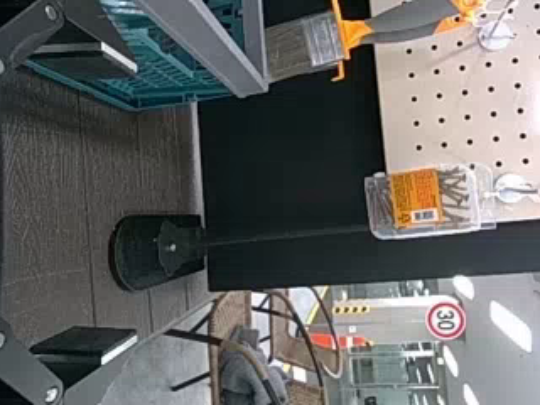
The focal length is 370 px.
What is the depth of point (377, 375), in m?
4.42
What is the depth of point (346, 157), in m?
0.50
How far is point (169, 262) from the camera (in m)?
0.46
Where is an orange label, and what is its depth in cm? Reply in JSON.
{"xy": [414, 184], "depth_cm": 34.7}
